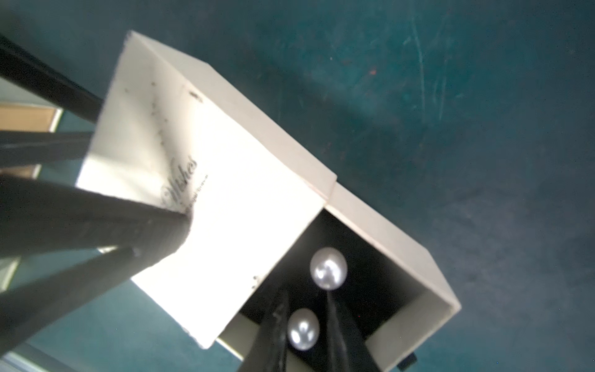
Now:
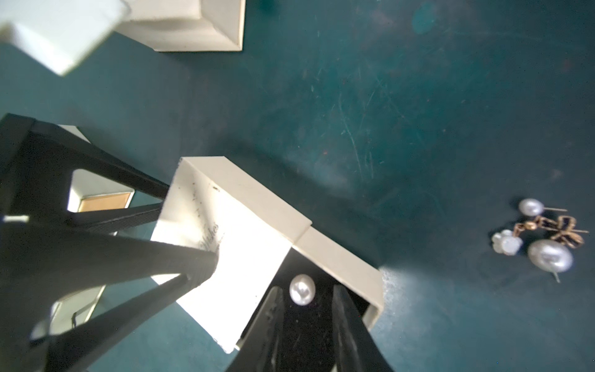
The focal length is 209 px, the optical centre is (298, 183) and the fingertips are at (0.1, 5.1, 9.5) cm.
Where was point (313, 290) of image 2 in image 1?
[345, 272]
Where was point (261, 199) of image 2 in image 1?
[269, 129]
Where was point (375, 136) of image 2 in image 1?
[458, 51]
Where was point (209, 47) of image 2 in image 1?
out of view
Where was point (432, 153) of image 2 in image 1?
[541, 88]
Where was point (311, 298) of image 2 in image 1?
[341, 283]
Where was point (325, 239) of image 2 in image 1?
[360, 203]
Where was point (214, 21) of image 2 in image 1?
out of view
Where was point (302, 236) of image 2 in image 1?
[333, 193]
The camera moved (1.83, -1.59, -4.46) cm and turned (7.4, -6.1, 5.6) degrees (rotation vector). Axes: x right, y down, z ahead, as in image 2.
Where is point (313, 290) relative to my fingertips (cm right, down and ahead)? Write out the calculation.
Match in image 1: (345, 272)
Lens distortion: small
Without the rotation = (345, 272) rotated by (-7.4, 6.1, -5.6) degrees = (384, 303)
Disparity in x = 384 - 313 = 71 px
Pixels from centre = 384 - 298 = 86 px
Depth = (focal length * move right - pixels from centre * move ahead) / disparity = (209 * 1.83 - 86 * (-4.46)) / 71 = (382.47 - (-383.56)) / 71 = 766.03 / 71 = 10.8 cm
Right of the camera: about 0.8 cm
Down from the camera: about 5.2 cm
From the fingertips = (right, down, depth) - fingertips = (0.8, 5.2, 10.8) - (0.1, 5.1, 9.5) = (0.7, 0.1, 1.3) cm
Is that point where the fingertips would close? maybe
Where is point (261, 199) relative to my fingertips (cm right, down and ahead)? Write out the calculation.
Match in image 1: (269, 129)
Lens distortion: small, but non-square pixels can throw off triangulation
Depth: about 12.3 cm
Right of the camera = (x - centre x) * depth / focal length = (261 - 298) * 12.3 / 209 = -2.2 cm
Down from the camera = (y - centre y) * depth / focal length = (199 - 183) * 12.3 / 209 = 0.9 cm
From the fingertips = (right, down, depth) - fingertips = (-2.2, 0.9, 12.3) - (0.1, 5.1, 9.5) = (-2.3, -4.2, 2.8) cm
Is that point where the fingertips would close? no
